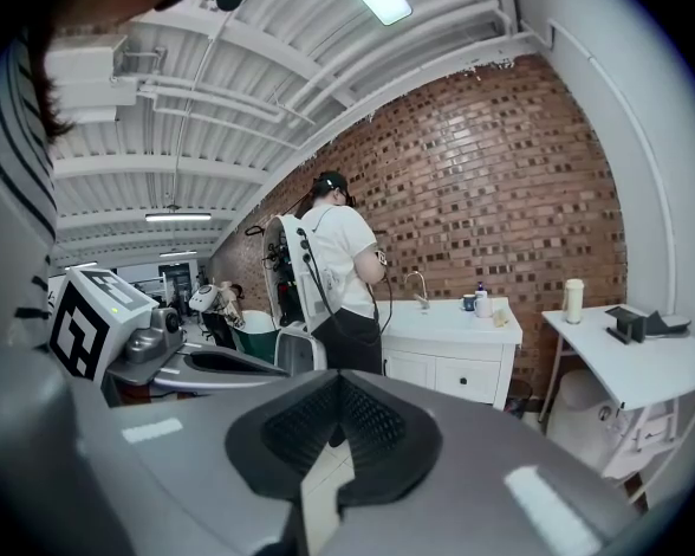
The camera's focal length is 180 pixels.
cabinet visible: Yes.
